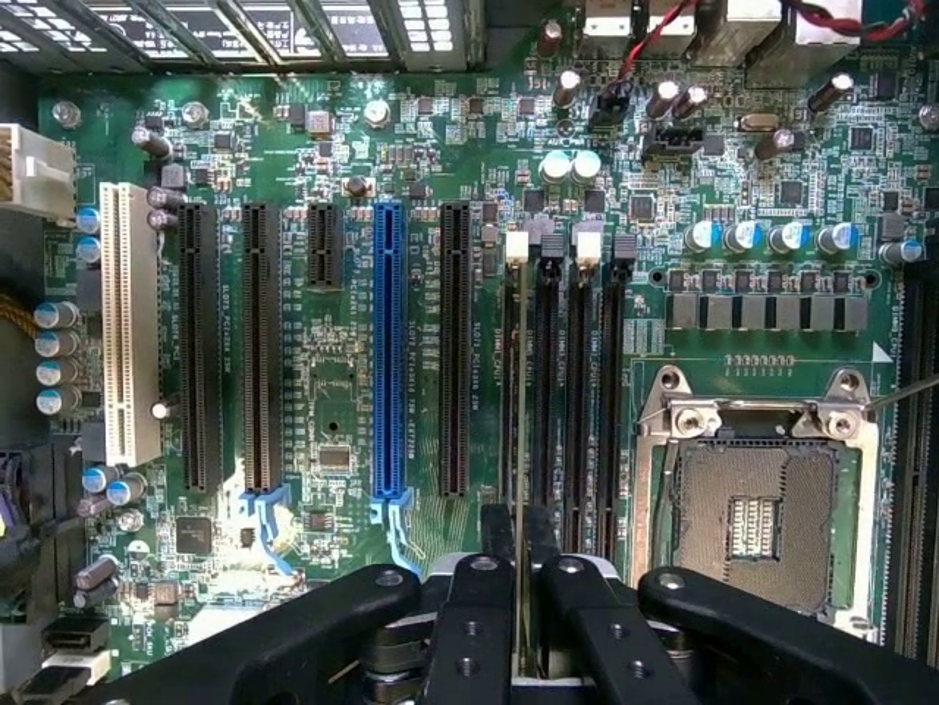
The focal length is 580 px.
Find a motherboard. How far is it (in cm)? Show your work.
Position in the image: (386, 304)
Opposite edges: (49, 358), (901, 320)
Apparent size = √((901 - 49)² + (358 - 320)²) = 853 px
True size ≈ 26.8 cm
Depth = focal length · true size / apparent size = 580 · 26.8 / 853 = 18.2 cm
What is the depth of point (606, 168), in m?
0.178
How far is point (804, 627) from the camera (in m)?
0.086
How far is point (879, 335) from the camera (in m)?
0.178
